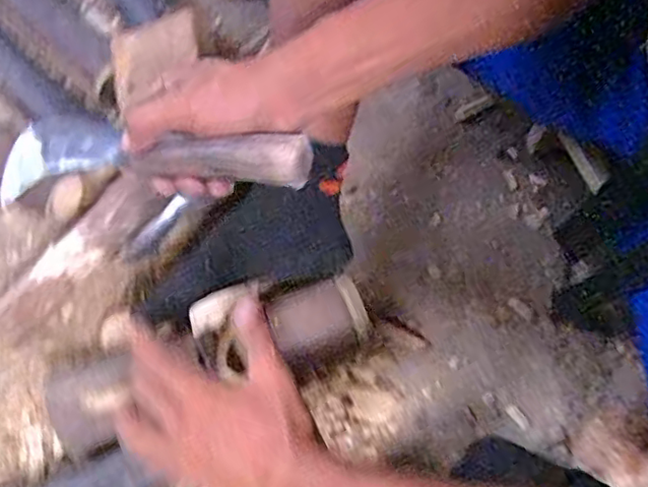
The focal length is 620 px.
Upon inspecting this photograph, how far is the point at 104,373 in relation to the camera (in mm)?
565

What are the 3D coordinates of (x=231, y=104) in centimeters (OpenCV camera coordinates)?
(-6.2, -9.2, 41.3)

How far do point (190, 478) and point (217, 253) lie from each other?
268mm

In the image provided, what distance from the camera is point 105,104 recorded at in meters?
0.70

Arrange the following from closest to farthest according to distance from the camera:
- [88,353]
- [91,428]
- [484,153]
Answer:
[91,428]
[88,353]
[484,153]

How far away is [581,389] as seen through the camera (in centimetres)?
60.9

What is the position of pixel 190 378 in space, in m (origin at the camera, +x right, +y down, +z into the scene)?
(-0.098, 0.099, 0.447)

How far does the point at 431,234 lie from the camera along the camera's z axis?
26.73 inches

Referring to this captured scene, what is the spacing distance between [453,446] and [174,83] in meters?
0.42

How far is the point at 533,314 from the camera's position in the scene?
63.7 centimetres

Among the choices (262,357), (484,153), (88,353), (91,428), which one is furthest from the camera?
(484,153)

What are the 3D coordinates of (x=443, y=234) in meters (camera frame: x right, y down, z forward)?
(0.128, -0.009, 0.679)

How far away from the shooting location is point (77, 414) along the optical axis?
0.54 metres

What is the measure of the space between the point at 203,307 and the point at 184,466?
0.494 ft

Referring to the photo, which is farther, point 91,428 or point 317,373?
point 317,373

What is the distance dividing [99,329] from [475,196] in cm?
42.4

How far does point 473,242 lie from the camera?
673mm

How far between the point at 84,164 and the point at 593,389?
0.51m

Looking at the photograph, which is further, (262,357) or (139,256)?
(139,256)

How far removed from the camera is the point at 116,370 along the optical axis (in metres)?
0.56

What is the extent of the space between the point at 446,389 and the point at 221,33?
0.49 meters

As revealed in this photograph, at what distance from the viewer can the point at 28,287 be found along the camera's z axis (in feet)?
1.88

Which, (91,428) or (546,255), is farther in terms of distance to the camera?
(546,255)
